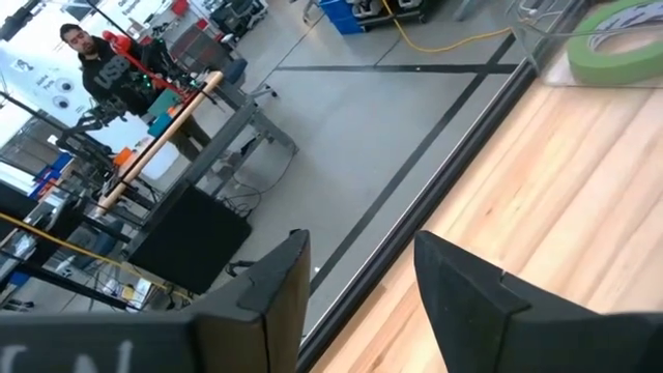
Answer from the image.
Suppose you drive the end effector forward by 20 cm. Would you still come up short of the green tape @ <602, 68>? Yep.
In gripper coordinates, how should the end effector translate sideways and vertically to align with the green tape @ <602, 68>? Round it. Right: 29 cm, up: 6 cm.
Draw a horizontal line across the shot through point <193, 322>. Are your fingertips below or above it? Above.
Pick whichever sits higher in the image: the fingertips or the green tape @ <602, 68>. The green tape @ <602, 68>.
